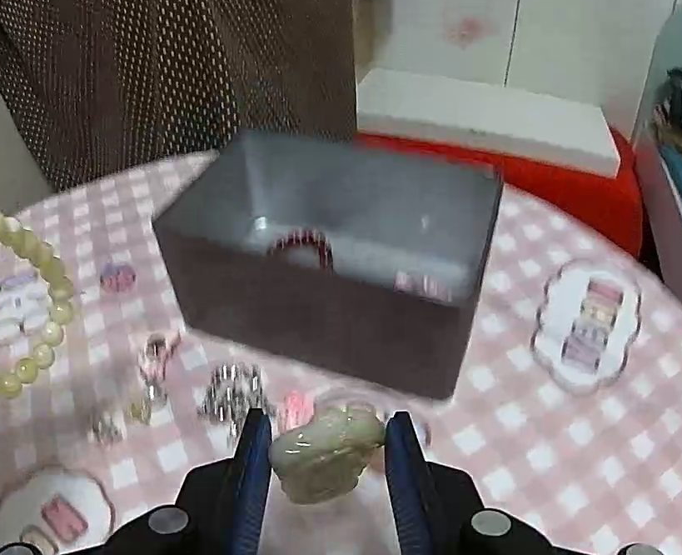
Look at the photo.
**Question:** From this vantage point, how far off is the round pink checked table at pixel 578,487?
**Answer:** approximately 19.2 cm

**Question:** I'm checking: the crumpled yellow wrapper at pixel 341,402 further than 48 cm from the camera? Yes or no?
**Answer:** no crumpled yellow wrapper in view

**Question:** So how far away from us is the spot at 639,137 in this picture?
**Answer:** approximately 116.9 cm

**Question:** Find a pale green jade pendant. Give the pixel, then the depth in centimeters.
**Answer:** 328,450, 11.9 cm

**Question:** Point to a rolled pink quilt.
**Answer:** no rolled pink quilt visible

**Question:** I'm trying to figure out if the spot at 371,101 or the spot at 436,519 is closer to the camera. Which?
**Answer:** the spot at 436,519

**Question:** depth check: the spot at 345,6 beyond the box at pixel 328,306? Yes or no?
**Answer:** yes

